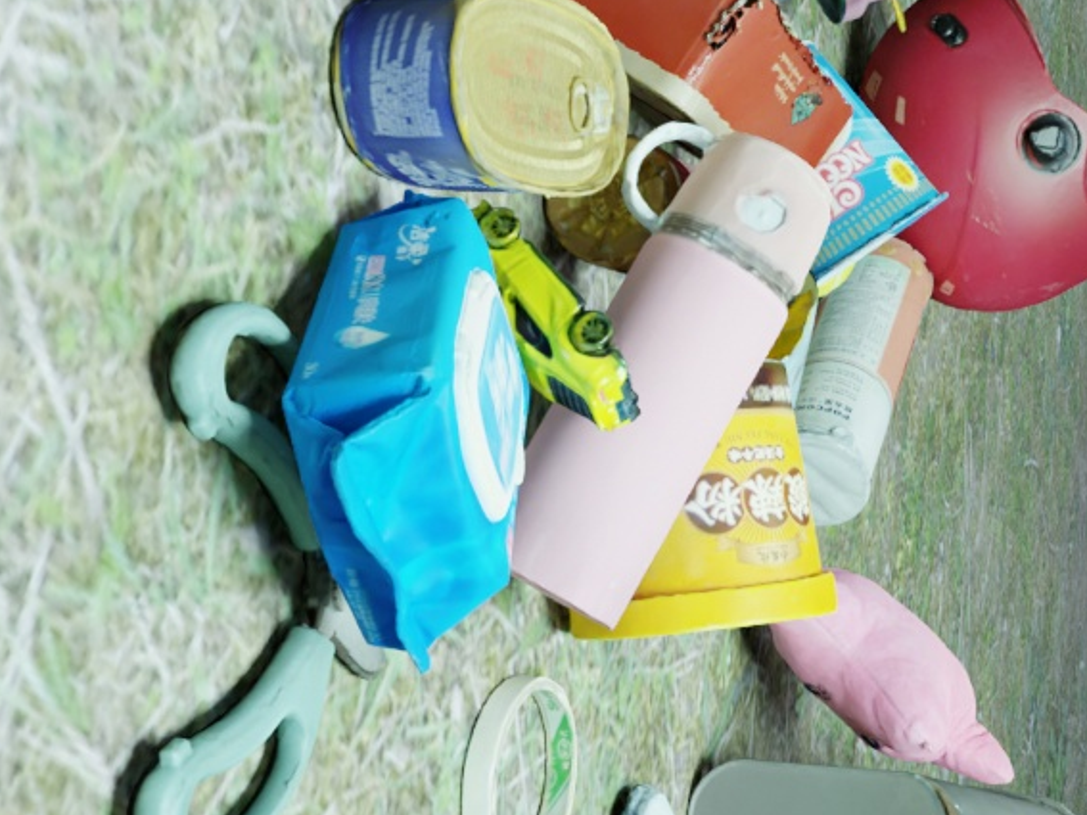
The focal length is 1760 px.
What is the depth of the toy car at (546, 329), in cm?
65.3
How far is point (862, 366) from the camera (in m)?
1.063
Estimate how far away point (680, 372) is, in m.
0.664
